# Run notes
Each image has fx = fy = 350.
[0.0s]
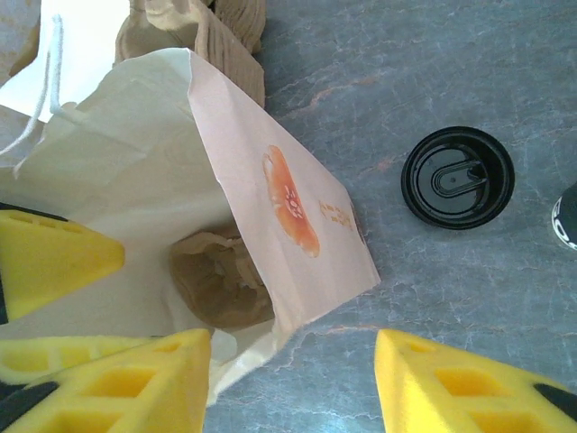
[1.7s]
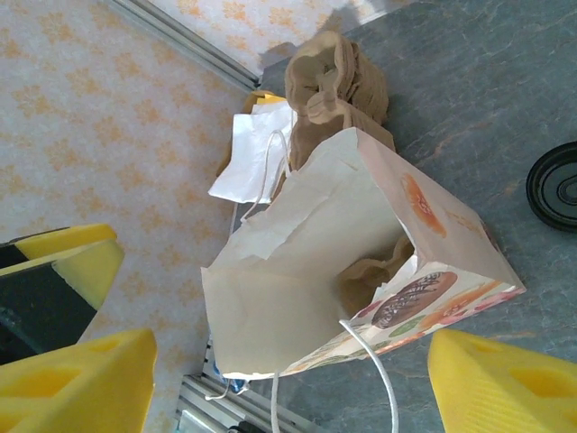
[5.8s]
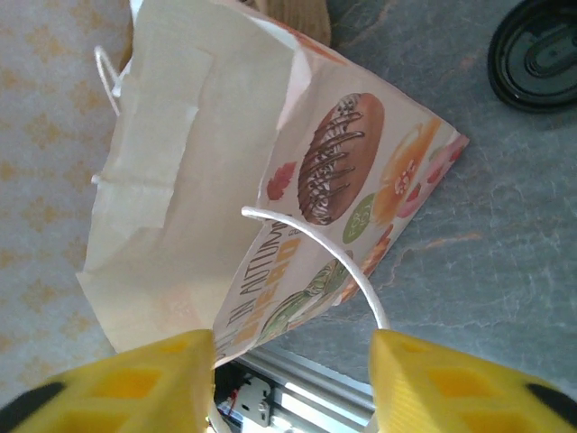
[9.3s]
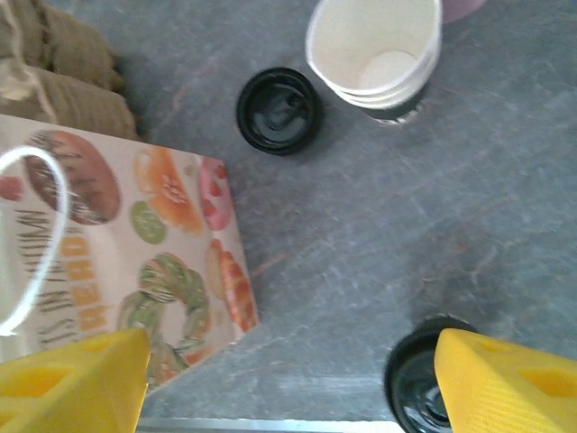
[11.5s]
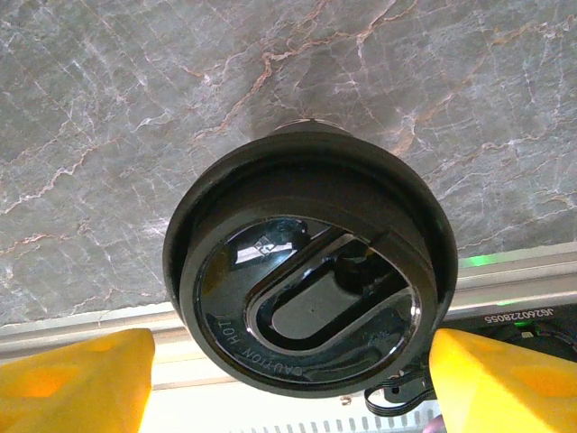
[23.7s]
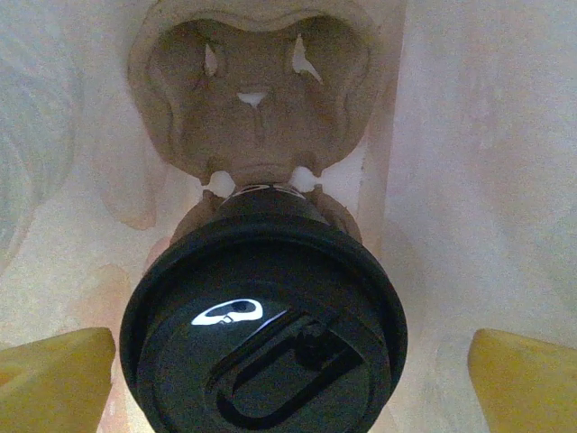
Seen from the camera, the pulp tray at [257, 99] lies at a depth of 5 inches.
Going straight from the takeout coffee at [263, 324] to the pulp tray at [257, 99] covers 4 inches.
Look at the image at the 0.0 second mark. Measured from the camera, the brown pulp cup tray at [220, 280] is 16 inches away.
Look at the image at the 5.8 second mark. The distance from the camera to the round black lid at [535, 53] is 11 inches.
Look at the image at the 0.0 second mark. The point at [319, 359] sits 14 inches from the camera.
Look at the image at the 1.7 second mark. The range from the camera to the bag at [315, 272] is 17 inches.
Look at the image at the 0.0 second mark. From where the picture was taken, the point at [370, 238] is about 15 inches away.
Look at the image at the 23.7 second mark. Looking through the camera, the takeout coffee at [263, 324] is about 3 inches away.
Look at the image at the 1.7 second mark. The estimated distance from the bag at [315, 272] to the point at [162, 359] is 20 inches.
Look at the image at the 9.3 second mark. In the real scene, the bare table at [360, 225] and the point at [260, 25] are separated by 11 inches, point to point.
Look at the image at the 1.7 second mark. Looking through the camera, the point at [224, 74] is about 34 inches away.
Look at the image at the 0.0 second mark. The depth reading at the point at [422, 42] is 15 inches.
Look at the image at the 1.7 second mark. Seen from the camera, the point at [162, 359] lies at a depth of 29 inches.
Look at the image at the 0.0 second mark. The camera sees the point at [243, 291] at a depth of 15 inches.
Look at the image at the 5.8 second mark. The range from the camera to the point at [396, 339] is 3 inches.
